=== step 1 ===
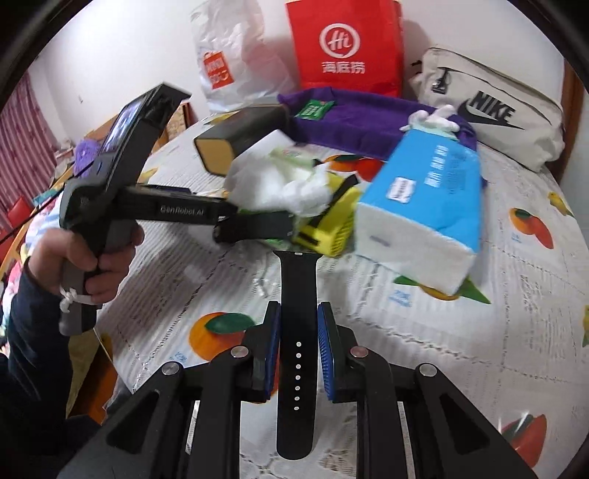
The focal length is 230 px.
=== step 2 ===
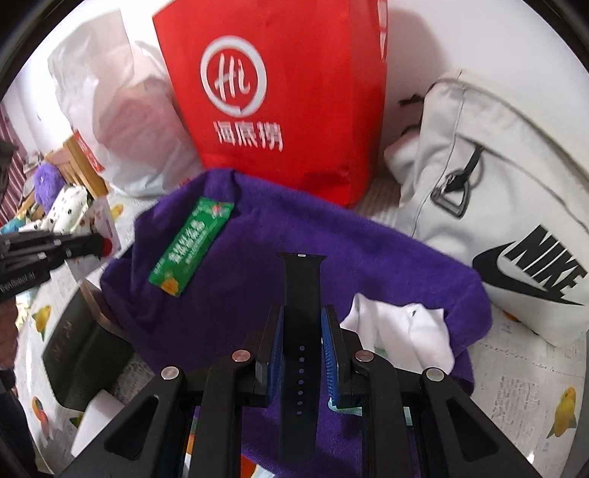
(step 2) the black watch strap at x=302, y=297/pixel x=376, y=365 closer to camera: pixel x=376, y=365
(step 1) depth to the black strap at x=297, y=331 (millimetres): 113
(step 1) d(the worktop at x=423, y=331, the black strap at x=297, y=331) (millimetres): 90
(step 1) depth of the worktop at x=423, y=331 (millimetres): 132
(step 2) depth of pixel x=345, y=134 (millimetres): 175
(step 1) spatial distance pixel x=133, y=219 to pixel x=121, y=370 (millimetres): 137
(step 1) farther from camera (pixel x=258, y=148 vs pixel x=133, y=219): pixel x=258, y=148
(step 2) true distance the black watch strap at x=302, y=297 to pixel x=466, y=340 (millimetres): 124
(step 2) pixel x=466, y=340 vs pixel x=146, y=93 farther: pixel x=146, y=93
